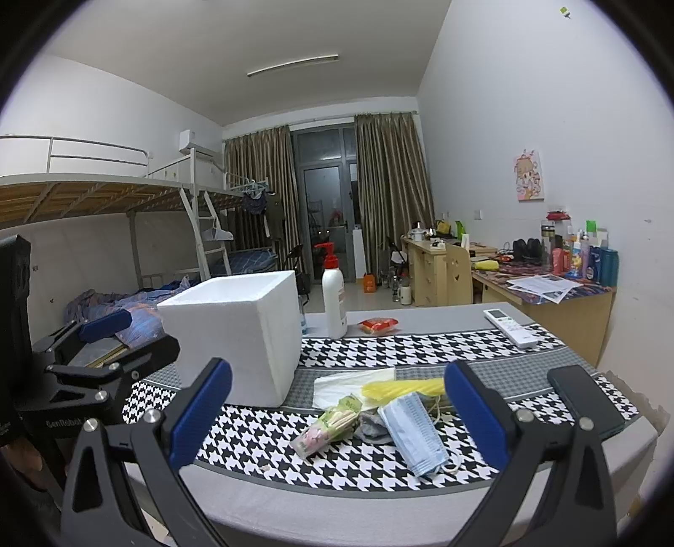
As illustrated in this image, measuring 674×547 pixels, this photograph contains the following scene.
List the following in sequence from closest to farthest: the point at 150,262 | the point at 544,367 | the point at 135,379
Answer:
the point at 135,379 → the point at 544,367 → the point at 150,262

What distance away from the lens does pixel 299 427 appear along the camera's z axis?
0.939 feet

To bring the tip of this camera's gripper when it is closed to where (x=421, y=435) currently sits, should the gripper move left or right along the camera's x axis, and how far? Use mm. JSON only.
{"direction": "right", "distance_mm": 81}

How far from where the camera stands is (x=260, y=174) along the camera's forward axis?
12.486 ft

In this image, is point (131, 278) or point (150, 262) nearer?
point (131, 278)

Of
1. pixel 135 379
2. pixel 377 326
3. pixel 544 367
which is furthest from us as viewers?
pixel 377 326

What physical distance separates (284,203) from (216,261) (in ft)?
4.590

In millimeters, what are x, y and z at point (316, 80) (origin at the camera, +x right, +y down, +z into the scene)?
(-292, -2884, 2763)

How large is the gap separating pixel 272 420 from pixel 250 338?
0.375 feet

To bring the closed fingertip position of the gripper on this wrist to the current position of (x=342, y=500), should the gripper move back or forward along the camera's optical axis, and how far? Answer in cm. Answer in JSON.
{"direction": "forward", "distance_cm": 4.8}

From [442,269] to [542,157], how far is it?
1.087 metres

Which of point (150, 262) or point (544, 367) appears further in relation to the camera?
point (150, 262)

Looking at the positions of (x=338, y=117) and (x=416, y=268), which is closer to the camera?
(x=416, y=268)

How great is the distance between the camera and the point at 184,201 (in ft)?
5.733

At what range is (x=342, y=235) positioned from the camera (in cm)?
411.2

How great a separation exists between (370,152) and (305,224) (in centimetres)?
154.1

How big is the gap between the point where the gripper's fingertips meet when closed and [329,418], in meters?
0.172

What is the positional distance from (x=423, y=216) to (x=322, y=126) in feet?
7.144

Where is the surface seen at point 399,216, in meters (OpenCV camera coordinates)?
(0.935, -1.072, 3.745)

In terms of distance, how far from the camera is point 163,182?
4.946ft

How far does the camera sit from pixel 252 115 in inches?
138.91

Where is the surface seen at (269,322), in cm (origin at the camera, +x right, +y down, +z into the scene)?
(-8.4, 4.4, 31.1)

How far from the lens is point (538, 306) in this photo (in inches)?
23.85

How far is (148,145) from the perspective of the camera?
2.127m

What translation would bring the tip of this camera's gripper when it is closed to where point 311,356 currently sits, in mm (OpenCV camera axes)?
(-49, 94, 341)

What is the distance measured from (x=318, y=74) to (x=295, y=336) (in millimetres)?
3651

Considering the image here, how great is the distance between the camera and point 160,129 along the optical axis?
2.273 metres
